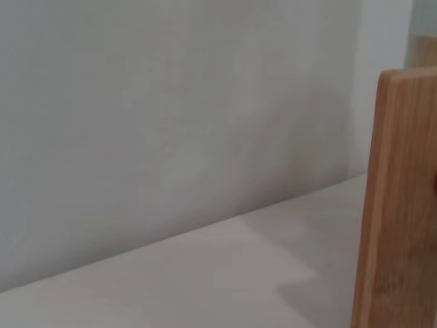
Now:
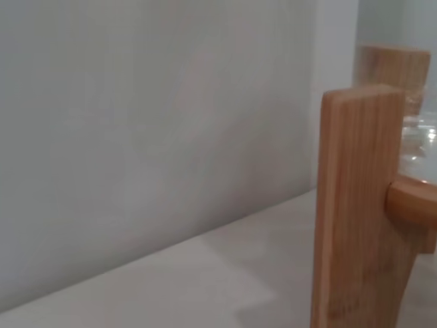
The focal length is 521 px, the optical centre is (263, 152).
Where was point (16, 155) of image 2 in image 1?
[77, 127]
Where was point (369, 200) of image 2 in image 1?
[420, 179]
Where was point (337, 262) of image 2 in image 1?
[385, 238]
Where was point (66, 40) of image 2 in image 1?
[128, 19]
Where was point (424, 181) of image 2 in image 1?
out of view
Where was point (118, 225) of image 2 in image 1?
[164, 200]
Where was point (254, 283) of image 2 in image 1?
[294, 262]
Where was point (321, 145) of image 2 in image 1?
[376, 123]
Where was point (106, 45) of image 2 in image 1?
[164, 25]
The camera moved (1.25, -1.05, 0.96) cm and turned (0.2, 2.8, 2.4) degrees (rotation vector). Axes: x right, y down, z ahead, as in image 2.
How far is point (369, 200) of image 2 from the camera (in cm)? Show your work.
Same point in image 1: (420, 179)
Lens distortion: small
Without the rotation = (420, 179) rotated by (-0.2, -2.8, -2.4) degrees = (394, 174)
Disparity in y = 174 - 200 = -26 px
Pixels from centre = 174 - 152 = 22 px
Depth = (focal length * move down - pixels from centre * move ahead) / disparity = (521 * (-1.05) - 22 * 0.96) / (-26) = (-547.05 - 21.12) / (-26) = -568.17 / (-26) = 21.9 cm
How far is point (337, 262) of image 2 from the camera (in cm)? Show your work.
Same point in image 1: (385, 238)
Lens distortion: small
Without the rotation = (385, 238) rotated by (-0.2, -2.8, -2.4) degrees = (362, 234)
Disparity in y = 234 - 262 = -28 px
Pixels from centre = 234 - 152 = 82 px
Depth = (focal length * move down - pixels from centre * move ahead) / disparity = (521 * (-1.05) - 82 * 0.96) / (-28) = (-547.05 - 78.72) / (-28) = -625.77 / (-28) = 22.3 cm
